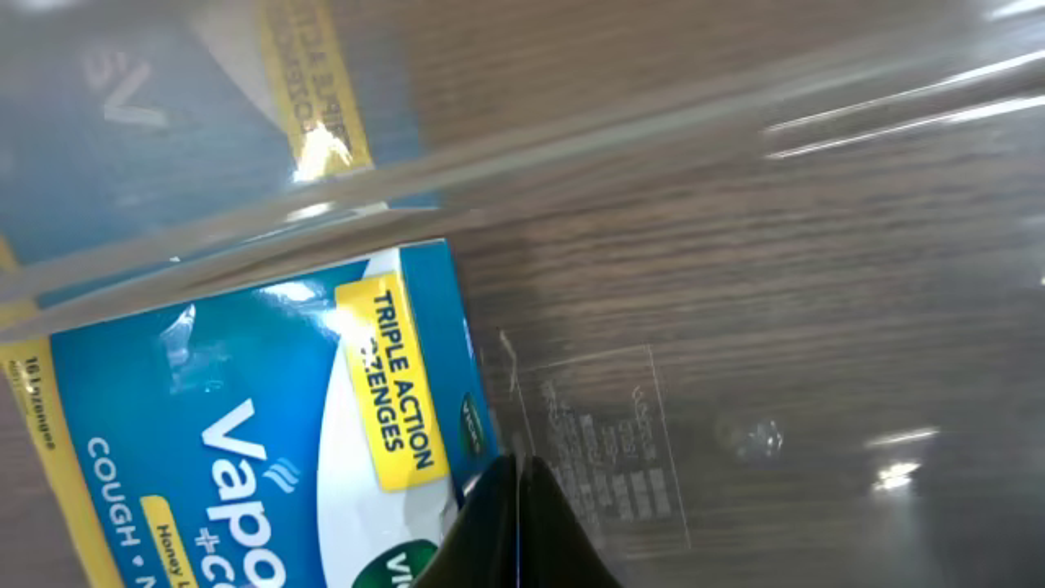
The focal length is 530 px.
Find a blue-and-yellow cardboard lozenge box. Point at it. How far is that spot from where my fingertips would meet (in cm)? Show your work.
Where the fingertips would meet: at (519, 483), depth ≈ 9.5 cm
Blue-and-yellow cardboard lozenge box: at (258, 417), depth ≈ 9.1 cm
Forward = object depth - fingertip depth = 9.1 - 9.5 = -0.4 cm
Right of the fingertips ≈ -4.5 cm
Down from the fingertips ≈ -1.3 cm
Total distance = √(forward² + right² + down²) = √((-0.4)² + (-4.5)² + (-1.3)²) = 4.7 cm
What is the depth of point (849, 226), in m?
0.11
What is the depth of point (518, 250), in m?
0.12
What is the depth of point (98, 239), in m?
0.13
